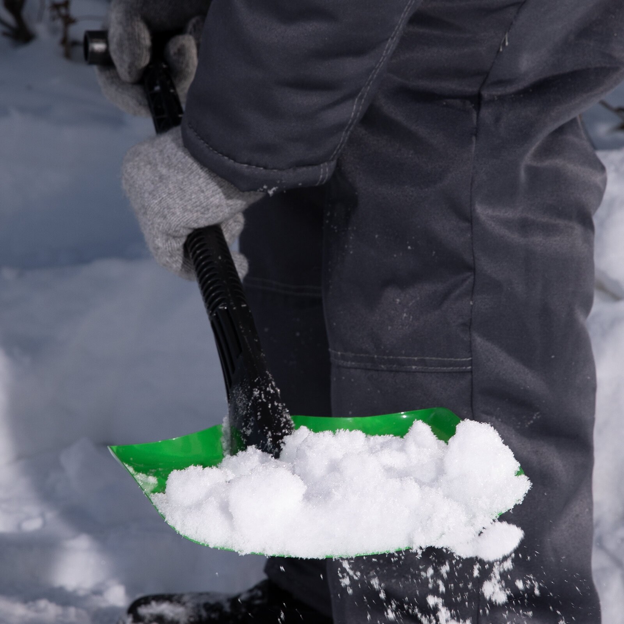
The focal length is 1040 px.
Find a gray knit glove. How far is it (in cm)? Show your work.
Position in the image: (180, 199)
Endpoints: (134, 146), (243, 274)
Apparent size = √((243 − 134)² + (274 − 146)²) = 168 px
True size ≈ 11.7 cm
Distance = focal length × true size ÷ apparent size = 1040 × 11.7 ÷ 168 = 72.4 cm
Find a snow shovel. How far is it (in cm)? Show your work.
Position in the image: (234, 345)
Endpoints: (103, 31), (275, 454)
Apparent size = √((275 − 103)² + (454 − 31)²) = 457 px
True size ≈ 30.3 cm
Distance = focal length × true size ÷ apparent size = 1040 × 30.3 ÷ 457 = 69.0 cm
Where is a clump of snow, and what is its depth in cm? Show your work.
Position in the image: (354, 496)
Endpoints: (155, 502), (529, 486)
Apparent size = √((529 − 155)² + (502 − 486)²) = 374 px
True size ≈ 22.2 cm
Distance = focal length × true size ÷ apparent size = 1040 × 22.2 ÷ 374 = 61.7 cm
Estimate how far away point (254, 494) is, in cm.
60.2
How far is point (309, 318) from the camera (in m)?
0.857
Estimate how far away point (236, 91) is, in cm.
64.7
